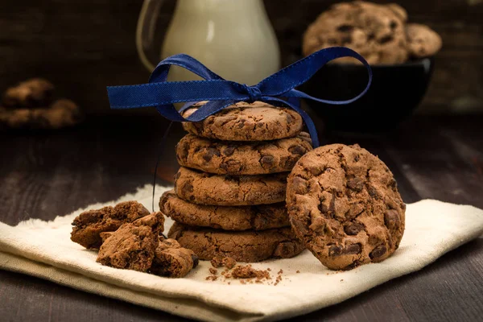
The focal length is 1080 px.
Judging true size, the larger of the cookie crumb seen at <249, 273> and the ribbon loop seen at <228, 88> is the ribbon loop.
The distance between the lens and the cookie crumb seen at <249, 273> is 51.0 centimeters.
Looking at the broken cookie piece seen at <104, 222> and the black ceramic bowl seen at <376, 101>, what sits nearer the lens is the broken cookie piece.
